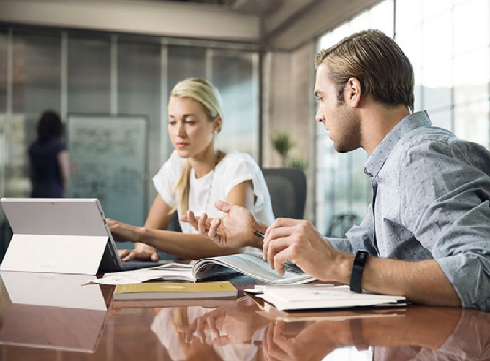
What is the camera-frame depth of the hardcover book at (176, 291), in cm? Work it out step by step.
Opposite edges: (113, 291), (237, 290)
True size across the view ≈ 22.8 cm
Size in the image = √((237 − 113)² + (291 − 290)²) = 124 px
Focal length ≈ 580 px
Distance = focal length × true size ÷ size in the image = 580 × 22.8 ÷ 124 = 106.6 cm
